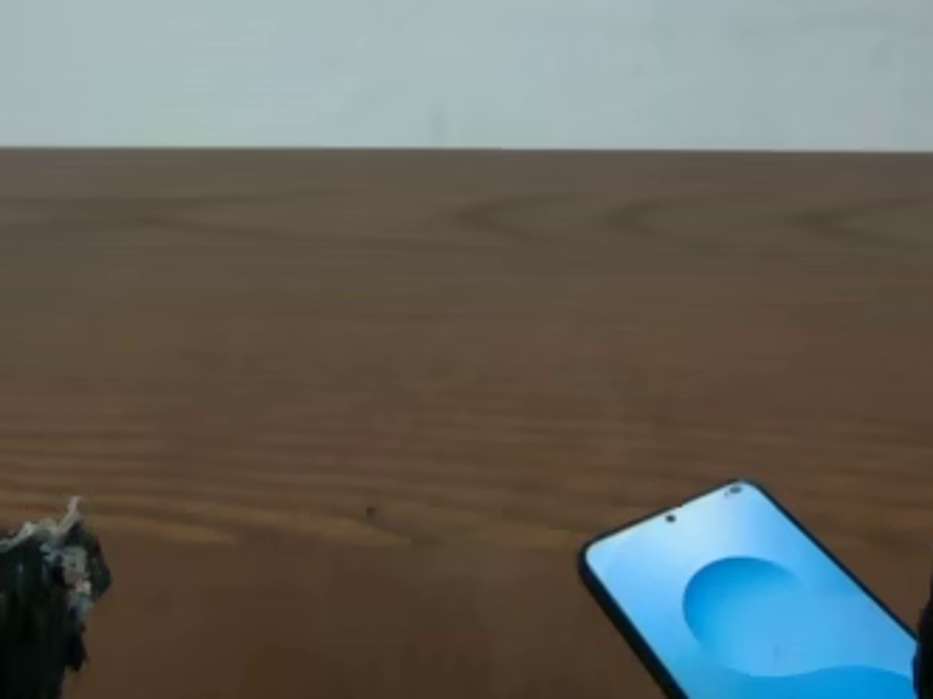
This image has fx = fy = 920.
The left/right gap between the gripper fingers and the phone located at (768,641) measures 8 cm right.
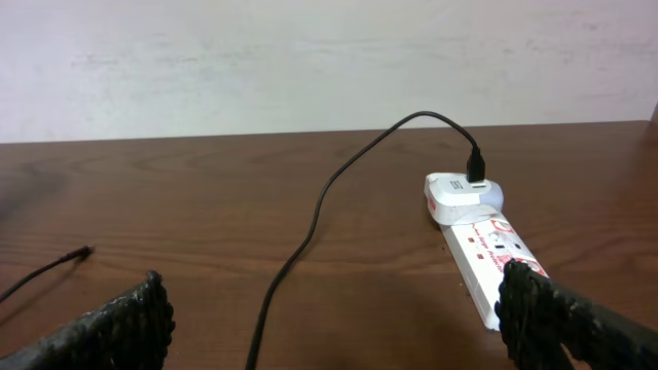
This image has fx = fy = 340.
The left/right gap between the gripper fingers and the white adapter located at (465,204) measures 13 cm right.
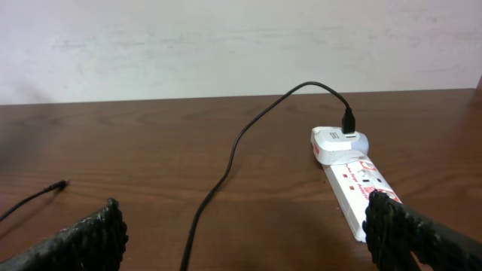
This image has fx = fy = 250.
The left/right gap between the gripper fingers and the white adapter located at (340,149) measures 13 cm right.
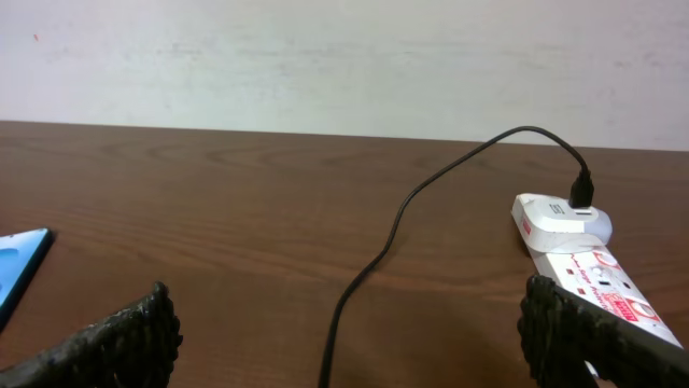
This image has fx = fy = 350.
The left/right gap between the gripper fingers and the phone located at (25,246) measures 34 cm left.
